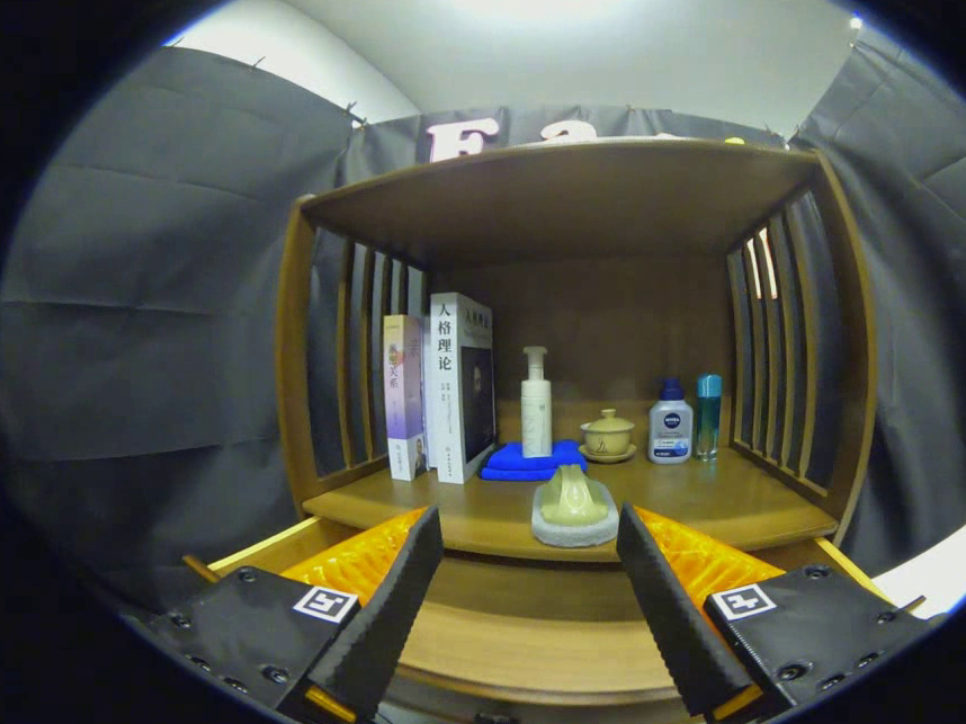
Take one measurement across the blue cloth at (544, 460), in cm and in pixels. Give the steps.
Actual size ≈ 12.9 cm
Edges: (485, 464), (585, 458)
Size in pixels = sqrt((585 - 485)^2 + (464 - 458)^2) = 100 px
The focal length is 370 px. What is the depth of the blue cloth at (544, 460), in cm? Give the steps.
Distance = focal length * actual size / size in pixels = 370 * 12.9 / 100 = 47.7 cm
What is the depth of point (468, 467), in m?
0.45
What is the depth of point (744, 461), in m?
0.45
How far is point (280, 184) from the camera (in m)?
0.81
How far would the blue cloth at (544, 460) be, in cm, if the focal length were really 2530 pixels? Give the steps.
Distance = focal length * actual size / size in pixels = 2530 * 12.9 / 100 = 326.4 cm
